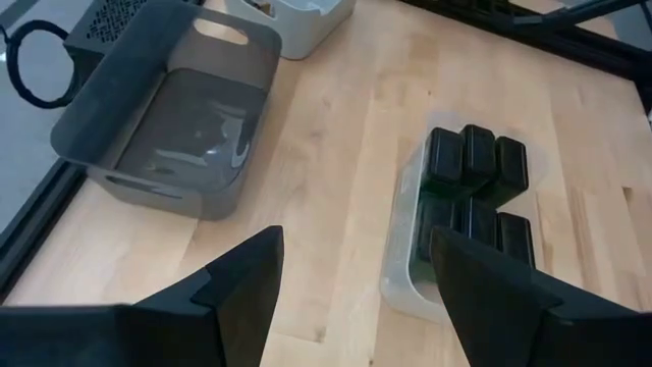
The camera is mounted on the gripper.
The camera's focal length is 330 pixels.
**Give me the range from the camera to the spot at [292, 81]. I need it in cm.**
approximately 42.1 cm

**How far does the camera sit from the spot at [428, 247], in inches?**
approximately 10.2 in

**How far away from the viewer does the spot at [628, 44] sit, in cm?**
approximately 59.7 cm

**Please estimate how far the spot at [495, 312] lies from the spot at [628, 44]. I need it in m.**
approximately 0.786 m

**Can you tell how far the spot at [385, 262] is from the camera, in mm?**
approximately 333 mm

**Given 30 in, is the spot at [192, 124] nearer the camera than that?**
yes

